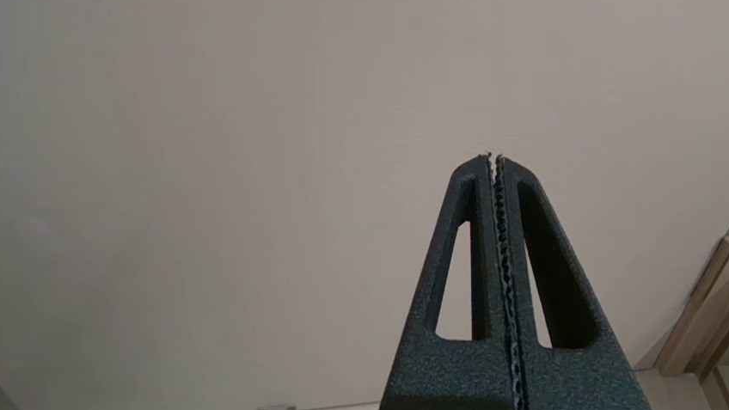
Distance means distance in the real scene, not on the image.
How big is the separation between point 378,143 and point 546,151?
0.163 meters

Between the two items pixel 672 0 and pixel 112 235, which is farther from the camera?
pixel 112 235

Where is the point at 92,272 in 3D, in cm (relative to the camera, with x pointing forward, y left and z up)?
(63.0, 28.5, -7.1)

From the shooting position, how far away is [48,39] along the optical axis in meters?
0.459

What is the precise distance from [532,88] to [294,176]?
0.236 meters

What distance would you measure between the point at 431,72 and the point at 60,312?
0.501m

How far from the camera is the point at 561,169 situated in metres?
0.541

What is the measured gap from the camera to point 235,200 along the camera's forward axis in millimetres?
563

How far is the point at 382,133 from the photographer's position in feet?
1.681

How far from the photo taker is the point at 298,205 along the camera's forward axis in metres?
0.569

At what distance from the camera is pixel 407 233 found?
1.951 ft

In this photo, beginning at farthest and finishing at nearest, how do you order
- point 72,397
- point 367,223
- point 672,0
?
1. point 72,397
2. point 367,223
3. point 672,0

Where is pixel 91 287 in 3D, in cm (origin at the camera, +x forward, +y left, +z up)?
(64.6, 29.4, -8.9)

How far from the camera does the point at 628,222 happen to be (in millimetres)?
590

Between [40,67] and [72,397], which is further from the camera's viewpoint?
[72,397]

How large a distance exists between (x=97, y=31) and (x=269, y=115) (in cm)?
14.0

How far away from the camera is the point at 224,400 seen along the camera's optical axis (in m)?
0.803

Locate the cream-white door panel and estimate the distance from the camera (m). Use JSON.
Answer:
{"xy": [229, 107], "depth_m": 0.495}
